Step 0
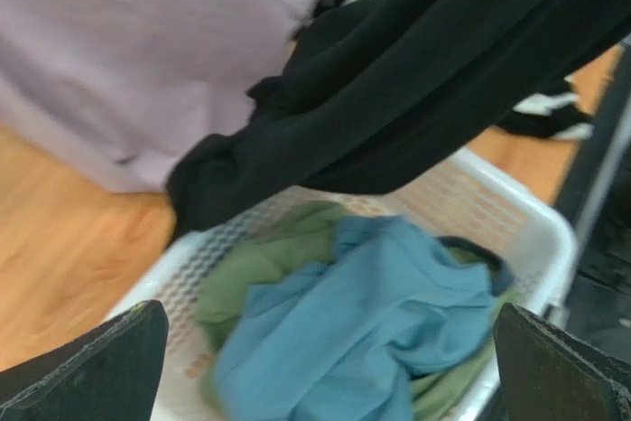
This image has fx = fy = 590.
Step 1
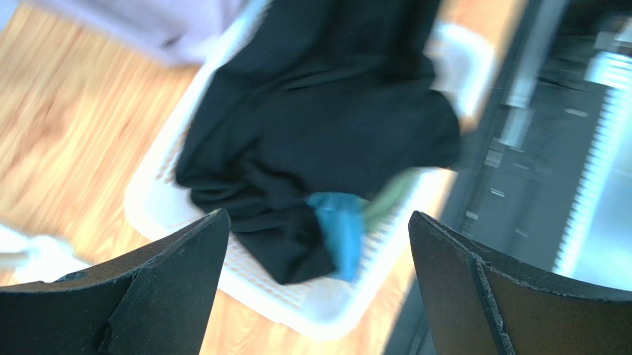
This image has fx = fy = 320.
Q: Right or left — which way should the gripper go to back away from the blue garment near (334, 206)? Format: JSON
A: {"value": "left"}
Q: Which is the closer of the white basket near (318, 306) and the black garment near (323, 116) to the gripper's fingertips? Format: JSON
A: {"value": "black garment"}
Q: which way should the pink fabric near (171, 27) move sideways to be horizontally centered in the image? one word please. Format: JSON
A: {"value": "right"}
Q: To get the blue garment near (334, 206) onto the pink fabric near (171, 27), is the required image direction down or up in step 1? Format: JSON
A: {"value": "up"}
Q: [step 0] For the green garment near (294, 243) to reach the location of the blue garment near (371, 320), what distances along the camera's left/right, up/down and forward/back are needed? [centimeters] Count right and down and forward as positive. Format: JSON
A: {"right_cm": 5.5, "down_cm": 5.3, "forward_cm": -4.0}
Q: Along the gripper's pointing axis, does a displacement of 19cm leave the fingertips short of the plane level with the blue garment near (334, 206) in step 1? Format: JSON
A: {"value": false}
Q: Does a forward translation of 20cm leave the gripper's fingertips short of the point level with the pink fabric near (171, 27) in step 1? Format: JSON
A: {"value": true}
